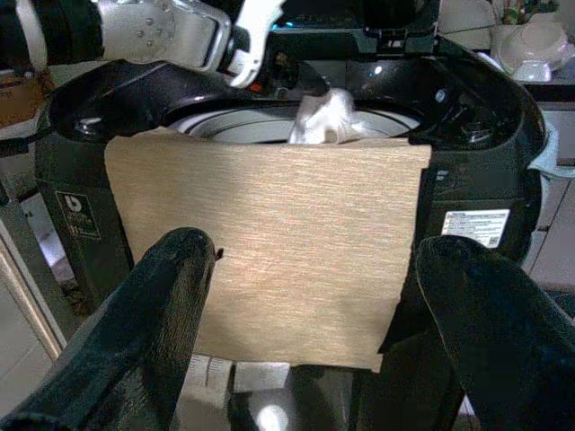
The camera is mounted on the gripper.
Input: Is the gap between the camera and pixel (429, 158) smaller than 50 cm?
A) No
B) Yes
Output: B
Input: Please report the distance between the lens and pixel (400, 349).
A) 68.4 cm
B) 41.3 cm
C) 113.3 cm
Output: B
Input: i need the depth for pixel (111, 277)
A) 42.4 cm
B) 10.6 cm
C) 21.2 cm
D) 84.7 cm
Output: A
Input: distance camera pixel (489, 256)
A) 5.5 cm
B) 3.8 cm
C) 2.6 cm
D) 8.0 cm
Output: D
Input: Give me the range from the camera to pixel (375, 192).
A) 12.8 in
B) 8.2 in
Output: A
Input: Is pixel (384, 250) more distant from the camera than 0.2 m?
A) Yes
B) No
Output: A
